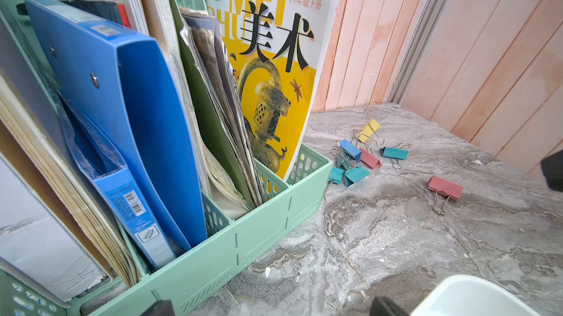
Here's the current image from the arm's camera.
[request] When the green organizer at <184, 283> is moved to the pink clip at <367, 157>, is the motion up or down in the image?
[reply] up
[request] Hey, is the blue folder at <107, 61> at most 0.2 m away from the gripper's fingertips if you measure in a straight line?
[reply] yes
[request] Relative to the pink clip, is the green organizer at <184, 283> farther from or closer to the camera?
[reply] closer
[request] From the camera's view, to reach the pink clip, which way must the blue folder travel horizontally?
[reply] right
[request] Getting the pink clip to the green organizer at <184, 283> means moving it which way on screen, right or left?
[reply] left
